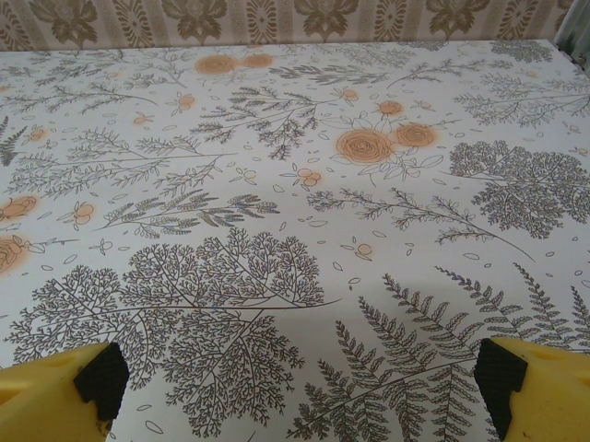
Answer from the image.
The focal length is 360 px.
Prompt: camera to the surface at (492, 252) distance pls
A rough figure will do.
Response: 200 mm

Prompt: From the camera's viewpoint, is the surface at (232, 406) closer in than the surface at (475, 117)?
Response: yes

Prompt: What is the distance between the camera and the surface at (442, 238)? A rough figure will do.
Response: 208 mm

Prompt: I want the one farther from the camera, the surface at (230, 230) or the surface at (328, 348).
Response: the surface at (230, 230)

